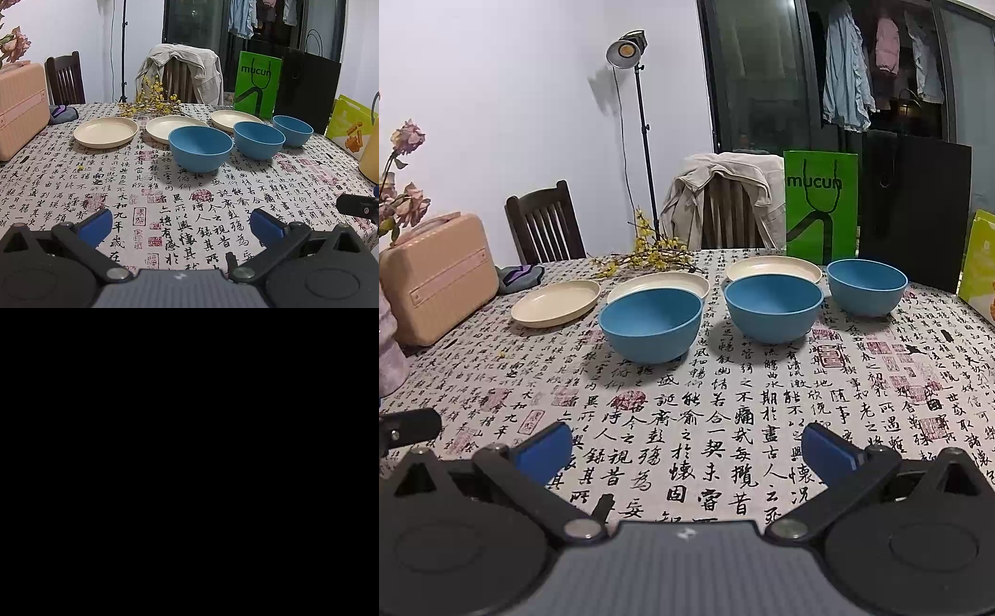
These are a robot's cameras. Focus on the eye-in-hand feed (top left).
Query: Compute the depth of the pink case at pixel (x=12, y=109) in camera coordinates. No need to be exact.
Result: 44 centimetres.
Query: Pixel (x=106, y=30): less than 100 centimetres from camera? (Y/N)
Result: N.
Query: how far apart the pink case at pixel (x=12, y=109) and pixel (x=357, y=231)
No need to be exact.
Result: 93 centimetres.
